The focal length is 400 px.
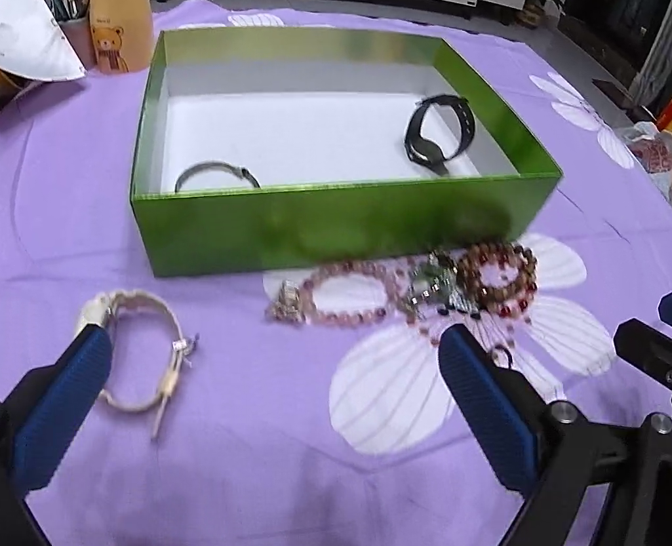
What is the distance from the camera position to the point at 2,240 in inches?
8.39

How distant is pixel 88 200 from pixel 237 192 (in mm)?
148

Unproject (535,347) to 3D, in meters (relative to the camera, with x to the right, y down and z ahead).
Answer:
(0.141, 0.056, 0.255)

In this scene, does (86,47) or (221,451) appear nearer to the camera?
(221,451)

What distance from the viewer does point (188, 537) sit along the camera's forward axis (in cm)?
15.7

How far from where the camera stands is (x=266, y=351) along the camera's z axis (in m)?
0.22

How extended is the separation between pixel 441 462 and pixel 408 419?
3.3 cm

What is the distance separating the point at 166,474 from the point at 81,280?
0.429 feet

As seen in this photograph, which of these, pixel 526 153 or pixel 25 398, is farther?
pixel 526 153

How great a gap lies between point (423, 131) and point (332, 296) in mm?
206

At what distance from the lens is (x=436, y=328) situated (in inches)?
9.85

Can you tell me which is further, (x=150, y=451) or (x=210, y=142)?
(x=210, y=142)

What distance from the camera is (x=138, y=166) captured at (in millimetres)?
184

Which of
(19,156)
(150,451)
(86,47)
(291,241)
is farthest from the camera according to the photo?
(86,47)

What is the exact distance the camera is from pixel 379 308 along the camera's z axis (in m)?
0.25

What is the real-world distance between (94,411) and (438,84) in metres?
0.41

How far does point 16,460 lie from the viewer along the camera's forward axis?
52mm

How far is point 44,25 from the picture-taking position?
10.88 inches

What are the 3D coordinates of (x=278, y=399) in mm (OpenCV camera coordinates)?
(-29, 68, 208)

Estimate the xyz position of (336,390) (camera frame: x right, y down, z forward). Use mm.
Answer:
(2, 65, 217)

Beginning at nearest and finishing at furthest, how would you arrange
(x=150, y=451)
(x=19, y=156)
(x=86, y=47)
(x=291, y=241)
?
(x=150, y=451) < (x=291, y=241) < (x=19, y=156) < (x=86, y=47)

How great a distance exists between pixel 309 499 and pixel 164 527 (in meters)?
0.07

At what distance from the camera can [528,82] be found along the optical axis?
0.50 meters
